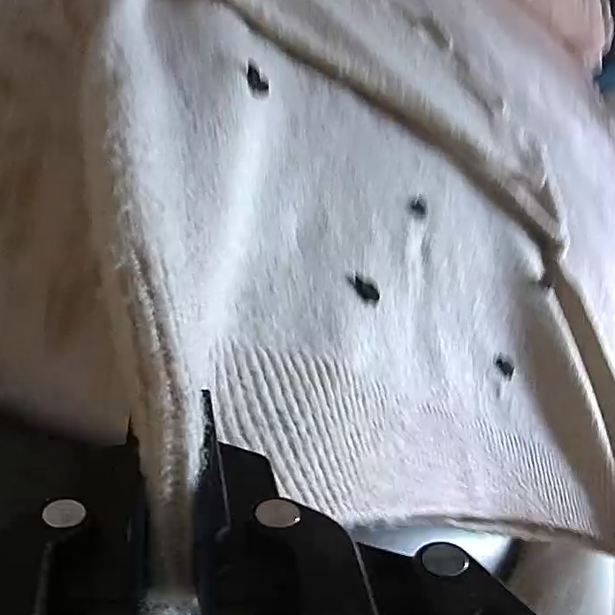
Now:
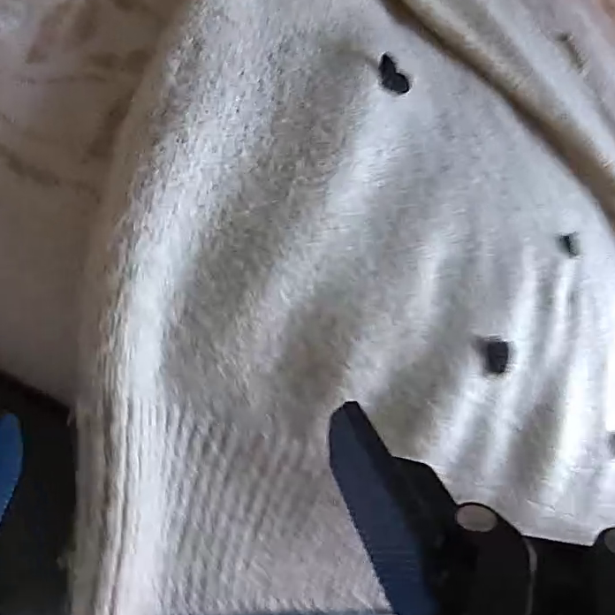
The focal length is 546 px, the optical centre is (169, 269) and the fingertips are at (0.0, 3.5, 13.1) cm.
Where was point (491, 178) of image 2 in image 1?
[336, 160]
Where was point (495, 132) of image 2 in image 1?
[341, 122]
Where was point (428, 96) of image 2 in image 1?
[281, 101]
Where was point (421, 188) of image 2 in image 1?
[278, 176]
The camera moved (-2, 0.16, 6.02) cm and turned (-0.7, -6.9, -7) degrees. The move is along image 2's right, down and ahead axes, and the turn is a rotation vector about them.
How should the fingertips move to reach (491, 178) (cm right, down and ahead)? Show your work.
Match in image 1: (336, 160)
Lens distortion: too large to triangulate
Depth: about 24.7 cm
Right of the camera: about 16.9 cm
Down from the camera: about -4.8 cm
From the fingertips = (right, down, depth) - fingertips = (16.9, -4.8, 24.7) - (0.0, 3.5, 13.1) = (16.9, -8.3, 11.6) cm
Between the fingers? no
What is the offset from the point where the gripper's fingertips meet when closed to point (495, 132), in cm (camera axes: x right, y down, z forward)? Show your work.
Match in image 1: (341, 122)
Lens distortion: too large to triangulate
Depth: about 27.1 cm
Right of the camera: about 19.0 cm
Down from the camera: about -8.0 cm
From the fingertips = (right, down, depth) - fingertips = (19.0, -8.0, 27.1) - (0.0, 3.5, 13.1) = (19.0, -11.5, 14.0) cm
Between the fingers? no
